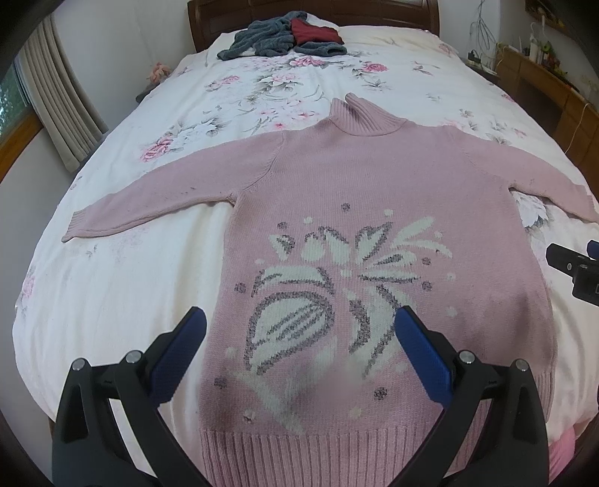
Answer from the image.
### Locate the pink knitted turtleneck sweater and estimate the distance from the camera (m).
(374, 195), 0.30 meters

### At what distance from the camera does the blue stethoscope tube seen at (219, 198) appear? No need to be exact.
No blue stethoscope tube visible.

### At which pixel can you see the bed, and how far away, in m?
(112, 299), 0.24 meters

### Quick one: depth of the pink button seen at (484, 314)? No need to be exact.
Pink button not visible.

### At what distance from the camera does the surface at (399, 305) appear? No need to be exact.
About 0.21 meters.

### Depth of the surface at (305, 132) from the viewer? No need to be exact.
About 0.40 meters.

